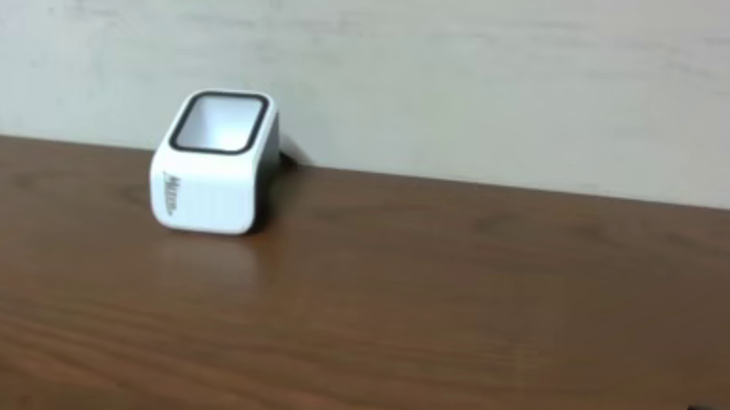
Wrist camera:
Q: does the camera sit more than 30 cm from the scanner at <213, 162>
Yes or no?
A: Yes
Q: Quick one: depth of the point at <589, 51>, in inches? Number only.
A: 21.0
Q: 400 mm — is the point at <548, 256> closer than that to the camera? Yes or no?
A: No
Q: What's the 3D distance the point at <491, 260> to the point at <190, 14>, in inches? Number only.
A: 14.2
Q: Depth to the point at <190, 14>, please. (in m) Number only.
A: 0.584
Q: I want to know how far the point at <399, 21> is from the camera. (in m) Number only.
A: 0.551
